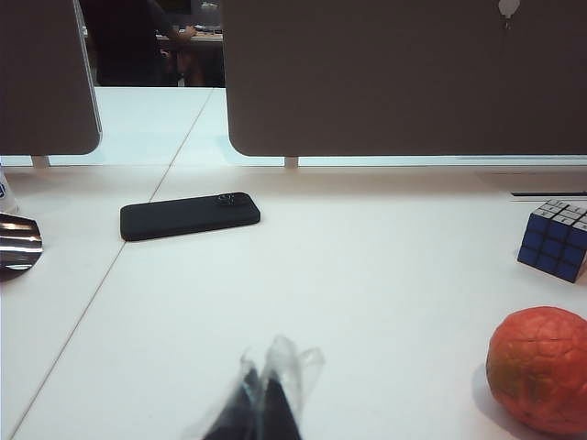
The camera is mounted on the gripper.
Q: With y growing downward, would a filter keeping objects whose y is greater than the y of the orange-red fruit @ column 540, row 369 keep the cube @ column 555, row 238?
[A] yes [B] no
A: [B] no
Q: Would a depth camera at this viewpoint give the orange-red fruit @ column 540, row 369 a greater depth reading than the cube @ column 555, row 238?
[A] no [B] yes
A: [A] no
Q: Under the rule 'ignore the cube @ column 555, row 238 unless it is the farther of it and the orange-red fruit @ column 540, row 369 from the lens', is the cube @ column 555, row 238 ignored?
[A] no [B] yes
A: [A] no
Q: Would lifting the orange-red fruit @ column 540, row 369 straight up in the picture leave it on the left side of the image?
[A] yes [B] no
A: [B] no
Q: I want to add a text label beside the cube @ column 555, row 238 on its side facing the gripper. Should it go to the left or right of the cube @ column 555, row 238?
[A] left [B] right
A: [A] left
Q: If this photo were flipped horizontally, which side would the cube @ column 555, row 238 be on, right or left?
[A] right [B] left
A: [B] left
